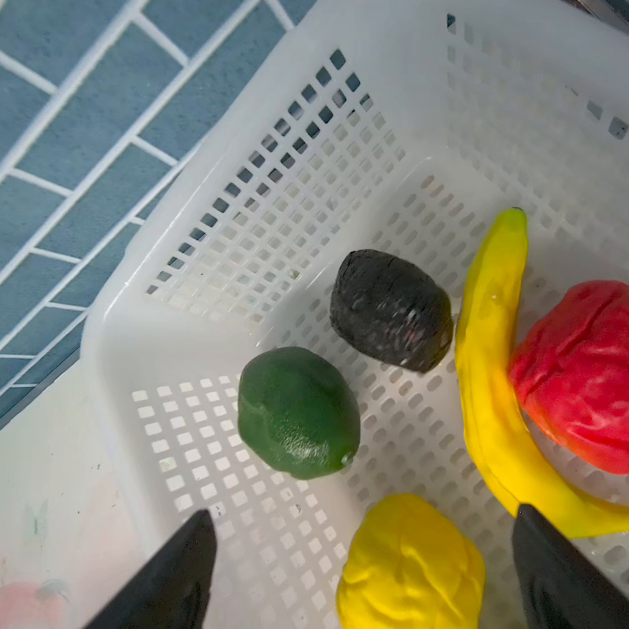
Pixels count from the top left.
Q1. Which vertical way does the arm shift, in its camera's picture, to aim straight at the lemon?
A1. down

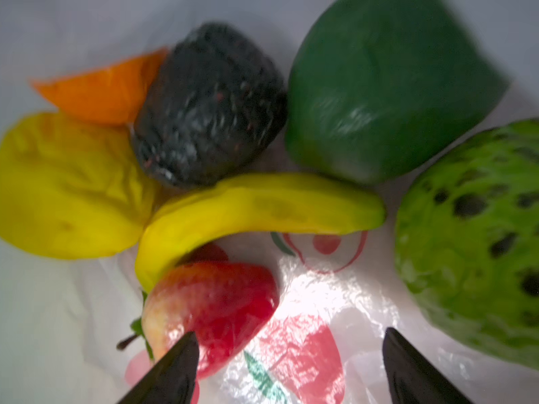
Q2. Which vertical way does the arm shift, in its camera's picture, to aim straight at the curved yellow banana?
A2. up

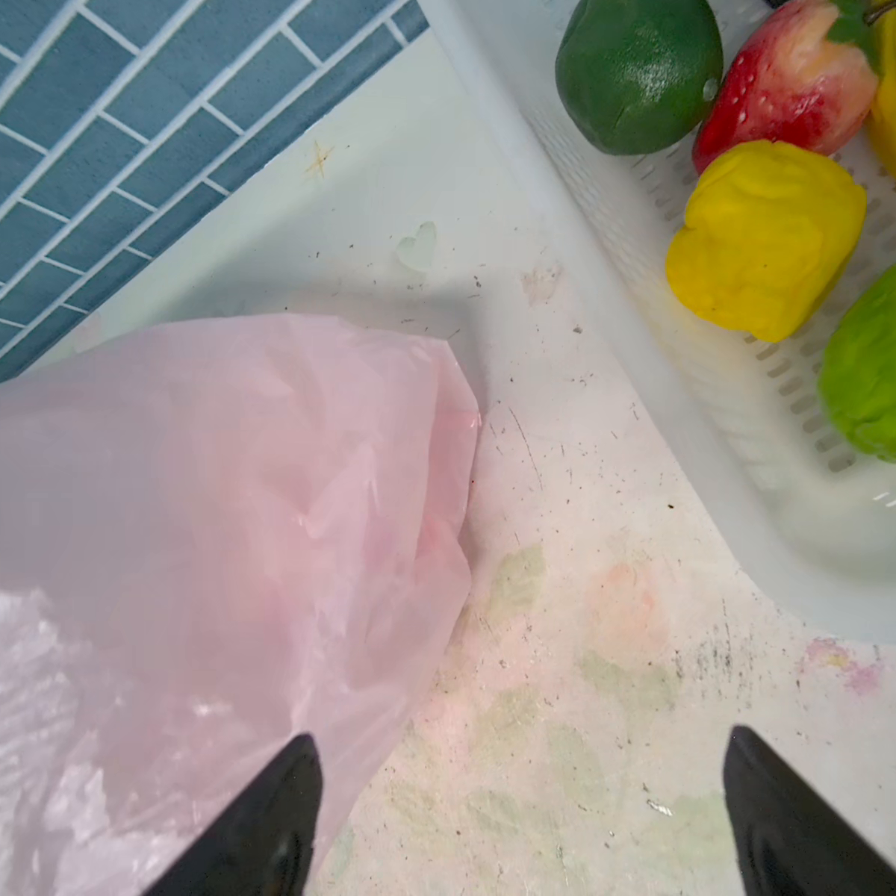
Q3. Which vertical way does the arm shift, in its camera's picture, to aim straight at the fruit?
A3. up

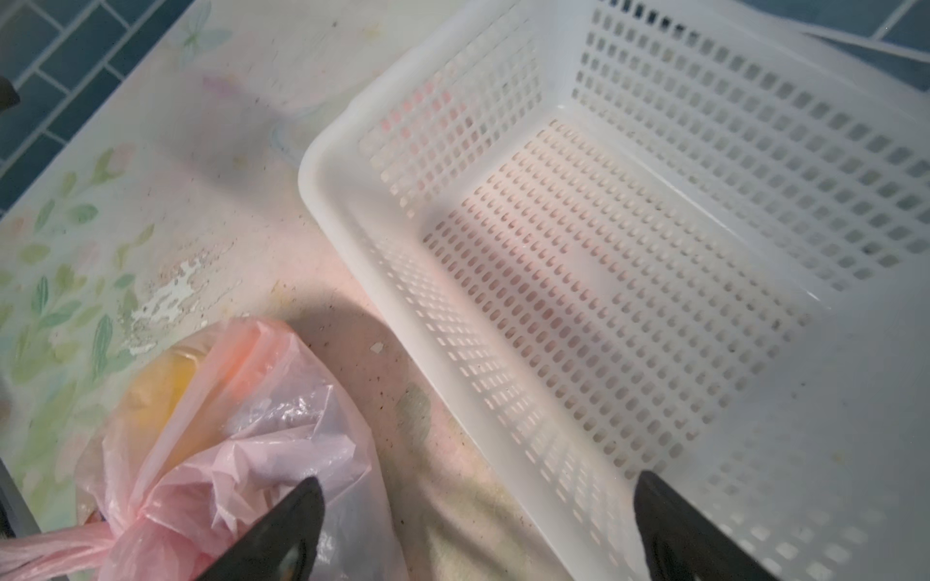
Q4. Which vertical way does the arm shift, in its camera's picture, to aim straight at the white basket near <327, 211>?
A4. up

